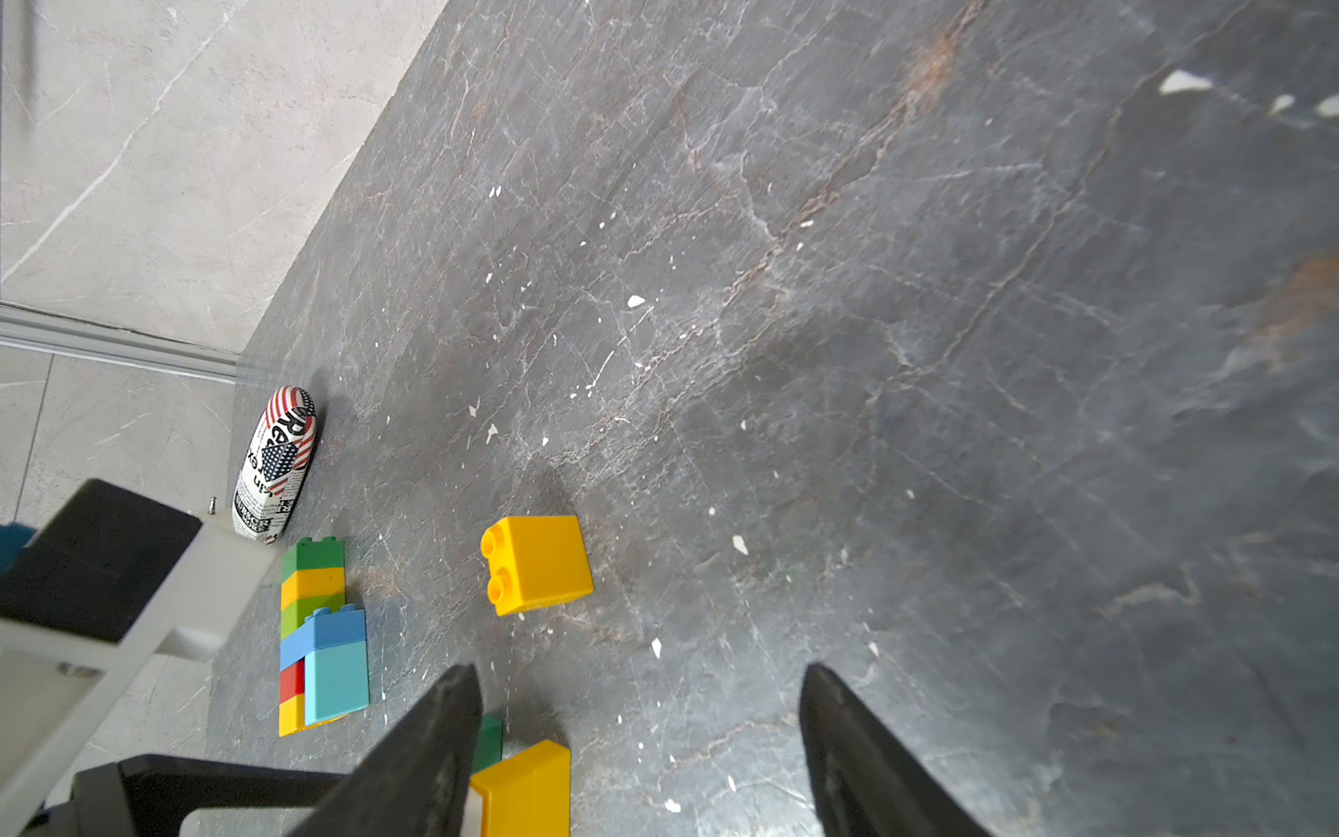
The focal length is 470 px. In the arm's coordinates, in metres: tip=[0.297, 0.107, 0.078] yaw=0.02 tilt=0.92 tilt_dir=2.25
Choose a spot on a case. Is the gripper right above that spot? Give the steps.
Case: pixel (276, 464)
Spot straight below the gripper: (785, 632)
Offset right in the picture ≈ -0.438 m
Offset up in the picture ≈ 0.080 m
Picture right, in the arm's axes = (cos(yaw), sin(yaw)) = (cos(0.02), sin(0.02)) = (1.000, 0.020)
Picture up, in the arm's axes = (-sin(yaw), cos(yaw)) = (-0.020, 1.000)
Move = offset right × picture right + offset up × picture up = -0.438 × (1.000, 0.020) + 0.080 × (-0.020, 1.000) = (-0.440, 0.071) m
New position = tip + move = (0.297, 0.107) + (-0.440, 0.071) = (-0.143, 0.178) m
Distance to move = √((-0.440)² + 0.071²) = 0.446 m
Lined up (within 0.02 m)? 0.446 ≥ 0.02, so no
